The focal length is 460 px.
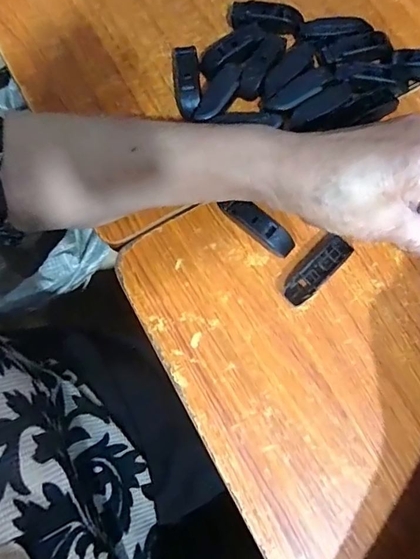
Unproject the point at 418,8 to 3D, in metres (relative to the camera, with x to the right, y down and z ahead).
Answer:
(0.171, -0.222, 0.347)

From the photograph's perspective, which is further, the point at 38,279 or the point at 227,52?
the point at 38,279

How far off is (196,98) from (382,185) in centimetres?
16.2

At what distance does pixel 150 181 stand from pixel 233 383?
139 mm

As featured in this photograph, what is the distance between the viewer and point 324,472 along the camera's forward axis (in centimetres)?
29.0

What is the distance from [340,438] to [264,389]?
5.6 cm

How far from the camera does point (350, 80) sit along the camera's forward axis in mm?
319

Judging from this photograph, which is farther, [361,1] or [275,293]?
[361,1]

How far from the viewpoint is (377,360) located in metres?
0.298

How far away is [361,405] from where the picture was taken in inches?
11.60

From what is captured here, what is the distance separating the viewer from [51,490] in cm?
26.4

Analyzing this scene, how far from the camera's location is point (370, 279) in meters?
0.308

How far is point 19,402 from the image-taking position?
0.273m

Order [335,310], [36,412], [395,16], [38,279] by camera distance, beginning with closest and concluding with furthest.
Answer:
[36,412], [335,310], [395,16], [38,279]

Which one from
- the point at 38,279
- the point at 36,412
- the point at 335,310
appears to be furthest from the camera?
the point at 38,279

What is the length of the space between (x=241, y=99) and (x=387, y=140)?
0.453 ft

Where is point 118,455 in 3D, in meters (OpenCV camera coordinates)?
(-0.065, 0.127, 0.353)

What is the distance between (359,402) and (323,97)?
0.213m

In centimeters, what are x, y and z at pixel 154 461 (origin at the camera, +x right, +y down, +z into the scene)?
(-4.1, 14.0, 37.4)

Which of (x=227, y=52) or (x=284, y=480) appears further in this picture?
(x=227, y=52)

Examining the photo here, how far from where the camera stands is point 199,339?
0.309 meters

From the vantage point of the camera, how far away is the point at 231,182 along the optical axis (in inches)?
10.50

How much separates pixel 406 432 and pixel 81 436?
21.9cm
